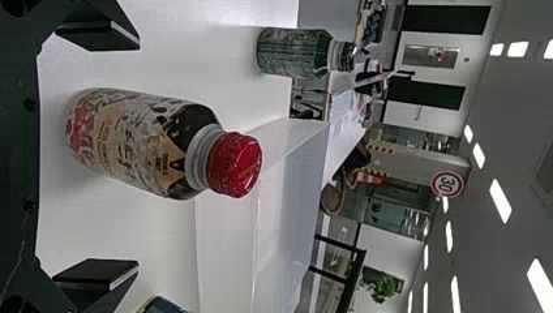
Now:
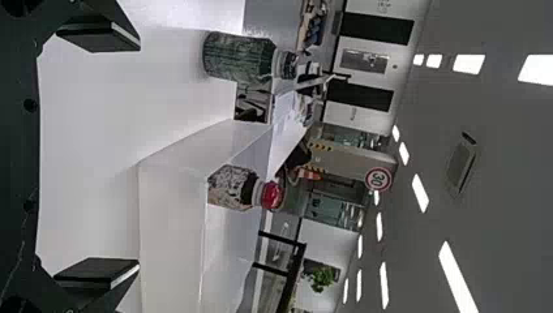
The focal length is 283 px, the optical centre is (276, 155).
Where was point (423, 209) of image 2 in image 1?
[504, 219]
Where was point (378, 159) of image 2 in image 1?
[447, 162]
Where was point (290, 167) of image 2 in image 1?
[348, 170]
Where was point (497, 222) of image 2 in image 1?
out of view
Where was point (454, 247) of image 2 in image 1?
[547, 266]
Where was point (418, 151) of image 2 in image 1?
[496, 154]
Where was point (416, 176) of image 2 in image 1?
[495, 182]
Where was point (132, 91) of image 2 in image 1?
[188, 89]
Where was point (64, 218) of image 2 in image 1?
[126, 210]
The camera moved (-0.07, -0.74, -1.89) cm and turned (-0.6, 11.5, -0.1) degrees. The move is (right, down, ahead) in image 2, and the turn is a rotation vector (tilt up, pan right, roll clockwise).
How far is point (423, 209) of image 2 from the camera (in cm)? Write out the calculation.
In image 1: (504, 219)
Lens distortion: small
Corrected for the turn = (504, 219) rotated by (0.6, -11.5, 0.1) degrees = (422, 209)
Disparity in x = 422 - 423 = -1 px, too small to triangulate
Depth ≈ 525.0 cm
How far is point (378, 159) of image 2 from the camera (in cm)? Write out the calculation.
In image 1: (447, 162)
Lens distortion: small
Corrected for the turn = (447, 162) rotated by (0.6, -11.5, 0.1) degrees = (377, 159)
Disparity in x = 377 - 378 = -1 px, too small to triangulate
Depth ≈ 864.9 cm
